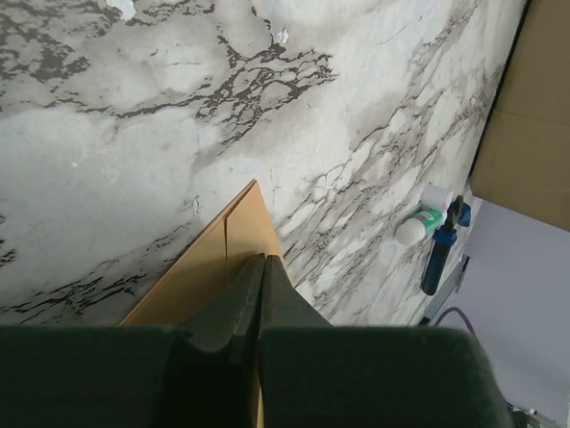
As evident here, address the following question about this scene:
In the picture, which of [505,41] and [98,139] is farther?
[505,41]

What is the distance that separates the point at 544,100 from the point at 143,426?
0.470 metres

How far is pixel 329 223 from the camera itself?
0.195 metres

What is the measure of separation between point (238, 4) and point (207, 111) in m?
0.029

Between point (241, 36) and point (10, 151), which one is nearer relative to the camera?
point (10, 151)

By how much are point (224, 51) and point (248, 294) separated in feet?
0.218

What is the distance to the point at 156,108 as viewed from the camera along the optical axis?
3.63 inches

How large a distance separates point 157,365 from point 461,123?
368 millimetres

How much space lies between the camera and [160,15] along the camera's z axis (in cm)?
8.4

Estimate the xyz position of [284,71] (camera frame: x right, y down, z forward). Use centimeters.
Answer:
(0.0, -4.7, 12.5)

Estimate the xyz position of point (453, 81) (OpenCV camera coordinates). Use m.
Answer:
(0.124, -0.097, 0.276)

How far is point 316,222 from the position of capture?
0.183 meters

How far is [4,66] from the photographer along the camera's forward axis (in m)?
0.065

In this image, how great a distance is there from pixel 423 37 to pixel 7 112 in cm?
20.3

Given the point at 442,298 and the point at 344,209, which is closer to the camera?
the point at 344,209

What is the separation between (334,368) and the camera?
0.031 metres

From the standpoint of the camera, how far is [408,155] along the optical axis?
0.256 meters

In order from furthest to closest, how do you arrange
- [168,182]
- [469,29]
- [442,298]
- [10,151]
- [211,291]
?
[442,298]
[469,29]
[211,291]
[168,182]
[10,151]

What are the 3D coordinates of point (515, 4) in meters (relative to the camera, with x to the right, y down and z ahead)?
(0.212, -0.193, 0.345)

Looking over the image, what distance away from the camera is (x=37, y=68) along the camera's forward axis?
69 millimetres

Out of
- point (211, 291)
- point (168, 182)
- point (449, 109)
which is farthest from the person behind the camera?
point (449, 109)

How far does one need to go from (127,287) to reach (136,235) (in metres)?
0.016

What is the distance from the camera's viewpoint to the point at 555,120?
38.3 centimetres
